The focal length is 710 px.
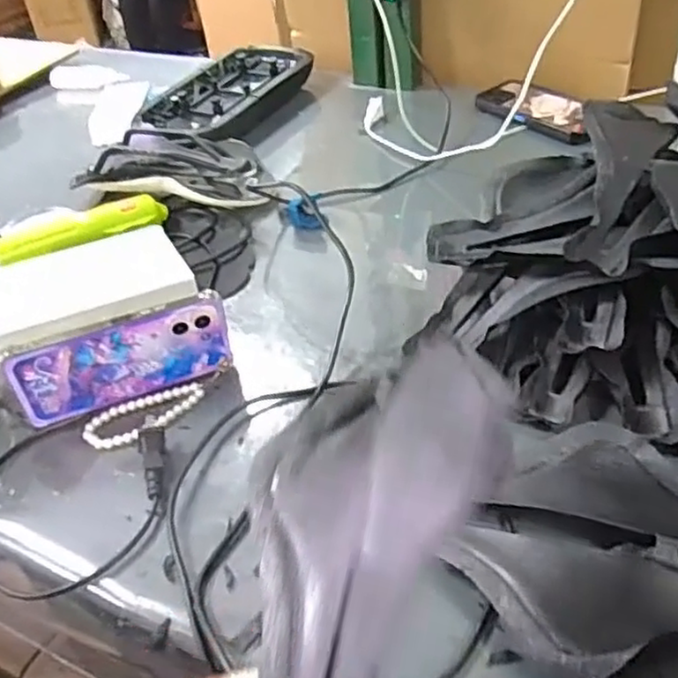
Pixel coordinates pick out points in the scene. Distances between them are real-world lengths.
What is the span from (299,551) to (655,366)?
13.73 inches

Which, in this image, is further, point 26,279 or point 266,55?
point 266,55

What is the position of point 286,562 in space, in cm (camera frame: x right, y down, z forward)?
(-2.2, 9.2, 29.8)

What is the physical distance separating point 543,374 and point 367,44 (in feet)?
2.000

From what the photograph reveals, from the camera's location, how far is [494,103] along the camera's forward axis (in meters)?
0.932

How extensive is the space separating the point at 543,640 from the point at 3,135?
1.036 meters

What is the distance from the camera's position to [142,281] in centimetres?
54.1

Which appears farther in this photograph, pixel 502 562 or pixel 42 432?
pixel 42 432

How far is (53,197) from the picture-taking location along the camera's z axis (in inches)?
44.50

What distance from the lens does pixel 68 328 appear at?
20.70 inches

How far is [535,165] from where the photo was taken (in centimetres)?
61.5

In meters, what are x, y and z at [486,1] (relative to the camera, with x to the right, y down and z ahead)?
(0.195, -0.448, 0.917)

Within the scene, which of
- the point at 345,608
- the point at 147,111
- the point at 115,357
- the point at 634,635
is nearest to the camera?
the point at 345,608

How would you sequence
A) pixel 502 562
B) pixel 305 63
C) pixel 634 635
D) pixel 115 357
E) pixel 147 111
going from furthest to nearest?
pixel 305 63, pixel 147 111, pixel 115 357, pixel 502 562, pixel 634 635

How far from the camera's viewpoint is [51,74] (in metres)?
1.092

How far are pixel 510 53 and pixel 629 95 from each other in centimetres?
16.7

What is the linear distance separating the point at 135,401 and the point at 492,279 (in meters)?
0.309

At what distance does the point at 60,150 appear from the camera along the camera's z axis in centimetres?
111.9

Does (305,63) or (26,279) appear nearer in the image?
(26,279)

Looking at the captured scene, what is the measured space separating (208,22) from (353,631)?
6.856 feet

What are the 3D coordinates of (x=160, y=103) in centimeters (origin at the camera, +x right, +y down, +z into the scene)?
(-23.9, -31.6, 93.3)

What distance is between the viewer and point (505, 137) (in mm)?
859

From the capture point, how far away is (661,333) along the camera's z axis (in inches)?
21.03
